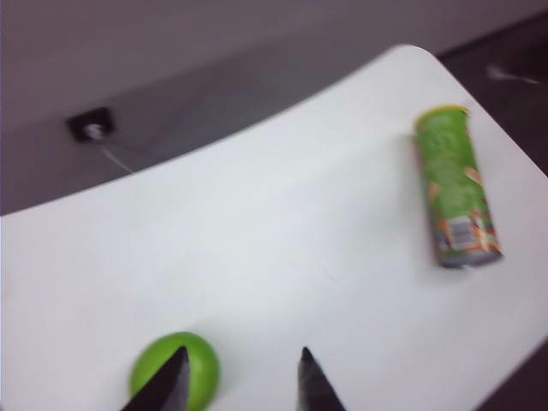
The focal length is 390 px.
Question: Check the length of the can at column 465, row 235. Use m. Roughly is fine.
Answer: 0.21 meters

Question: Looking at this photo, what's the depth of the small dark wall socket at column 94, row 124? Use m. Roughly is fine.
Answer: 0.89 meters

Question: How far apart are the small dark wall socket at column 94, row 124 and the apple at column 202, row 357 in real space, point to point? Use m. Roughly is fine.
Answer: 0.72 meters

